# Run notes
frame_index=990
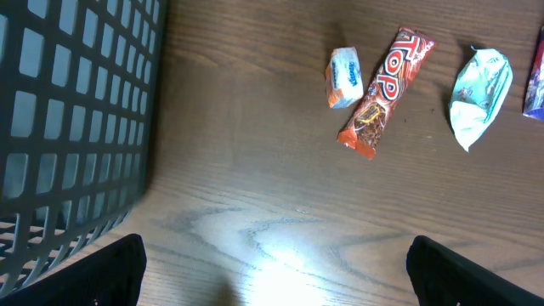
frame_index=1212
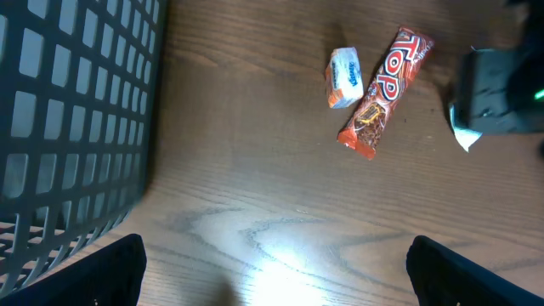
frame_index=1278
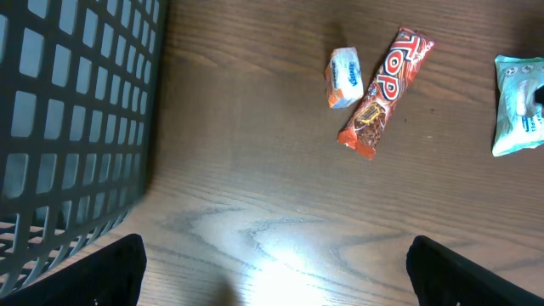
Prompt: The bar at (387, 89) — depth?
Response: 338 millimetres

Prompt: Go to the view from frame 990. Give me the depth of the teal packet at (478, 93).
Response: 322 millimetres

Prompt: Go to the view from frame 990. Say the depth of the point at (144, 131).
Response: 337 millimetres

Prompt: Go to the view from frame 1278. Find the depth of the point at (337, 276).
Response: 359 millimetres

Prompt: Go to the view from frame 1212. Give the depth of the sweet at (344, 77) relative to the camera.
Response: 287 millimetres

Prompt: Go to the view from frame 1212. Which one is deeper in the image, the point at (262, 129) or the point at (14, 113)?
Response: the point at (262, 129)

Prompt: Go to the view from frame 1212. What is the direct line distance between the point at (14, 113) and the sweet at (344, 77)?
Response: 261 millimetres

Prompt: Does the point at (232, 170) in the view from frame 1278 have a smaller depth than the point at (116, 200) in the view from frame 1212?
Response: no

